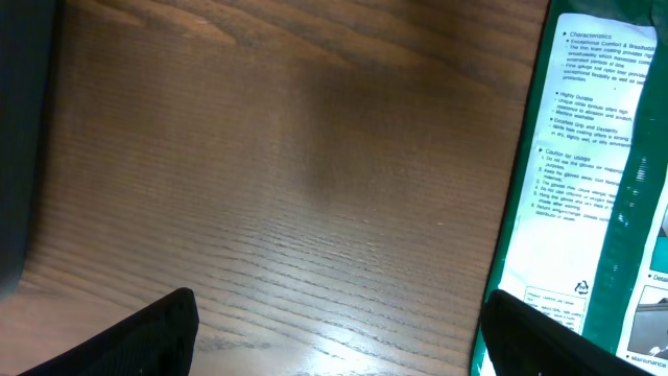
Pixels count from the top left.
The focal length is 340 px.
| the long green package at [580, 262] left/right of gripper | Right |
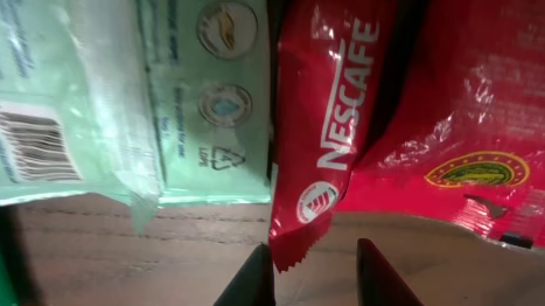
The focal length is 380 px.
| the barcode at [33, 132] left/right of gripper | Left |
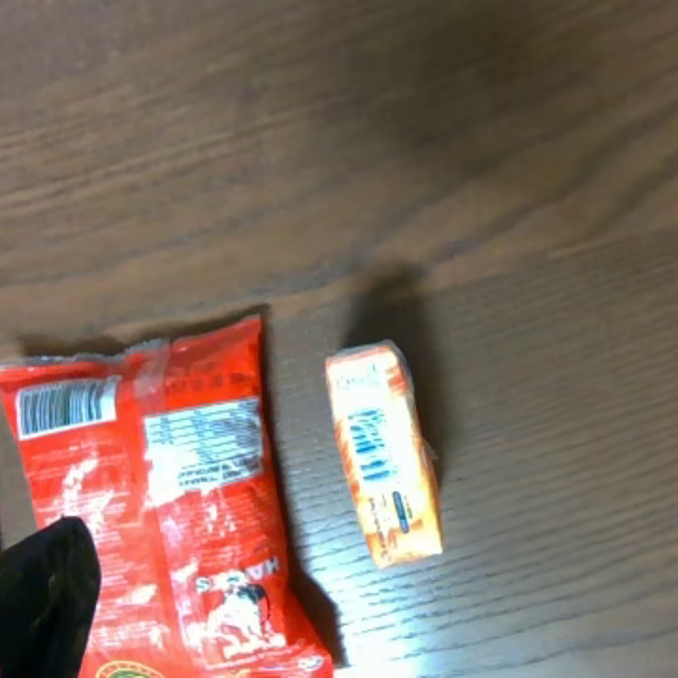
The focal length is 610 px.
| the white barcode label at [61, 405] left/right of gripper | Left |
